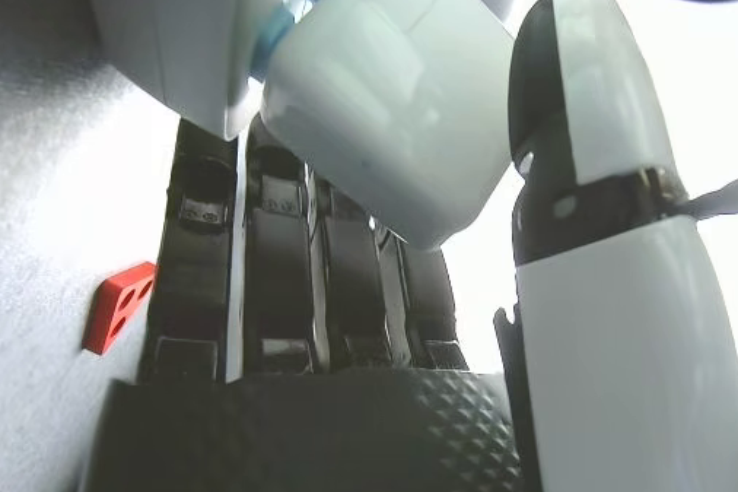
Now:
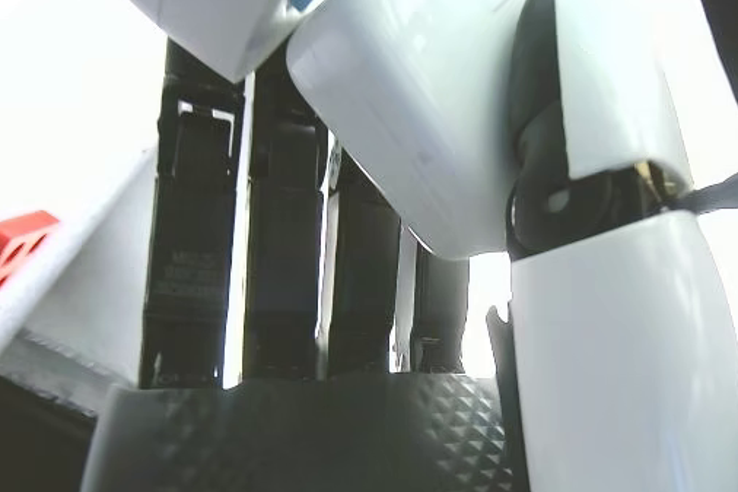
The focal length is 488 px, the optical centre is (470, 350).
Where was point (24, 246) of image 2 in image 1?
[134, 292]
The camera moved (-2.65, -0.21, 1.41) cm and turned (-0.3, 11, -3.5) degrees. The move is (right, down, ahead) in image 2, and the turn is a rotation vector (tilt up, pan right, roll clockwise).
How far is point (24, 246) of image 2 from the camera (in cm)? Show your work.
In image 1: (134, 292)
Lens distortion: too large to triangulate
Depth ≈ 19.8 cm
